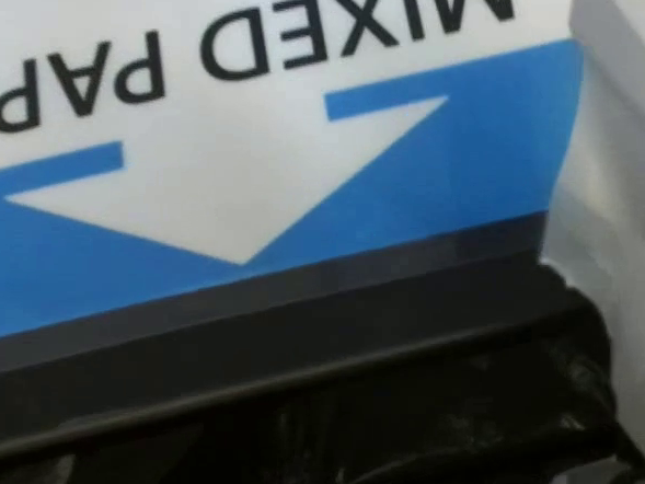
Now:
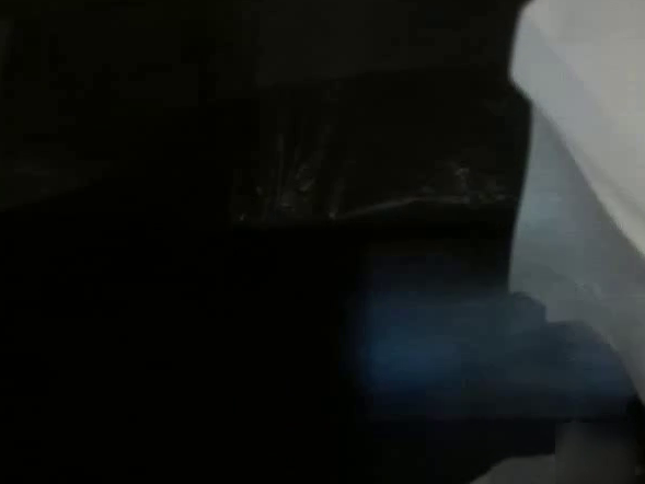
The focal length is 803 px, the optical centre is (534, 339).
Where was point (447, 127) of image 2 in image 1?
[438, 386]
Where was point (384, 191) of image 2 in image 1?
[388, 453]
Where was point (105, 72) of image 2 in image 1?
hidden
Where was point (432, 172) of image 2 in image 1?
[430, 428]
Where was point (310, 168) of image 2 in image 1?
[314, 444]
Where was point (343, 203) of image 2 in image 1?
[349, 471]
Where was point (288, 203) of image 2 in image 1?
[296, 481]
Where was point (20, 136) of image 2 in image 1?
[94, 470]
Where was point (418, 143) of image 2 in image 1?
[414, 405]
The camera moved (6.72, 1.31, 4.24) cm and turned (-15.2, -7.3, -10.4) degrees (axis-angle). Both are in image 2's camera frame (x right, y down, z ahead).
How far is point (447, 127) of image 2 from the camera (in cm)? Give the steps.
Same point in image 1: (438, 386)
Lens distortion: small
With the camera's turn undone = (438, 386) rotated by (15.2, 7.3, 10.4) degrees = (552, 163)
Shift in x = 552 - 447 = 105 px
Pixels from centre = 552 - 534 = 18 px
Depth = (focal length · move right - pixels from centre · move ahead) / shift = (803 · 6.72 - 18 · 4.24) / 105 = (5396.16 - 76.32) / 105 = 5319.84 / 105 = 50.7 cm
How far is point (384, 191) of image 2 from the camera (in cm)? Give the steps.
Same point in image 1: (388, 453)
Lens distortion: small
With the camera's turn undone = (388, 453) rotated by (15.2, 7.3, 10.4) degrees = (493, 221)
Shift in x = 493 - 384 = 109 px
Pixels from centre = 493 - 534 = -41 px
Depth = (focal length · move right - pixels from centre · move ahead) / shift = (803 · 6.72 - (-41) · 4.24) / 109 = (5396.16 - (-173.84)) / 109 = 5570 / 109 = 51.1 cm
